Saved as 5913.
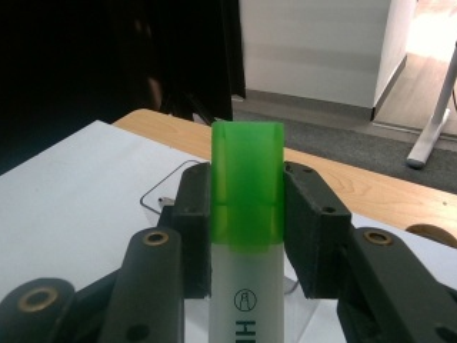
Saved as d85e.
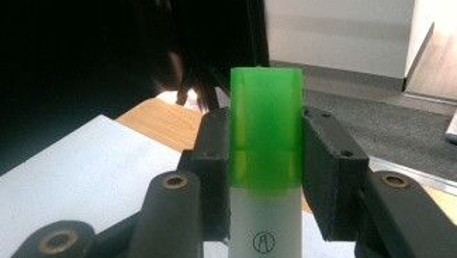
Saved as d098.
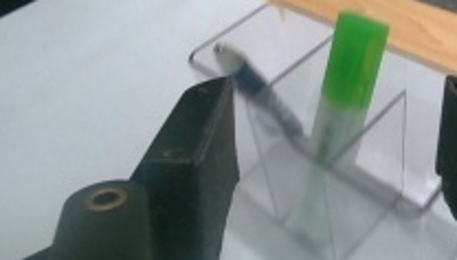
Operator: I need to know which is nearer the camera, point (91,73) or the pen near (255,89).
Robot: The pen near (255,89).
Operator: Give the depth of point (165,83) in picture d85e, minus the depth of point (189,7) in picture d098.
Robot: 101.7 cm.
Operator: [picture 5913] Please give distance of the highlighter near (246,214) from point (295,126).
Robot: 165.1 cm.
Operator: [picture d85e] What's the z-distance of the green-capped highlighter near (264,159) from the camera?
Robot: 9.4 cm.
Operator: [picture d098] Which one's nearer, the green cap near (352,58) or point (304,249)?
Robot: The green cap near (352,58).
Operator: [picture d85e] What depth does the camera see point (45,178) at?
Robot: 39.3 cm.
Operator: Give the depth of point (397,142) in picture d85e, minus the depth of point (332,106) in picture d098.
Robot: 100.3 cm.
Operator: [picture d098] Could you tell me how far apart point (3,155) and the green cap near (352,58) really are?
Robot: 27.5 cm.
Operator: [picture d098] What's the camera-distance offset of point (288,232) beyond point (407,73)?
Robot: 6.1 cm.
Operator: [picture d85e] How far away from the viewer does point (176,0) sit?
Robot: 129.3 cm.
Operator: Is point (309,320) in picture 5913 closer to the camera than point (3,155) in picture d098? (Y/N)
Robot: Y.
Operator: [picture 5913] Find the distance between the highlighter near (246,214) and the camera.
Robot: 9.3 cm.
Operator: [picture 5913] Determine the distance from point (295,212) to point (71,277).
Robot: 29.9 cm.
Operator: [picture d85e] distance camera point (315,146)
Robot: 8.4 cm.
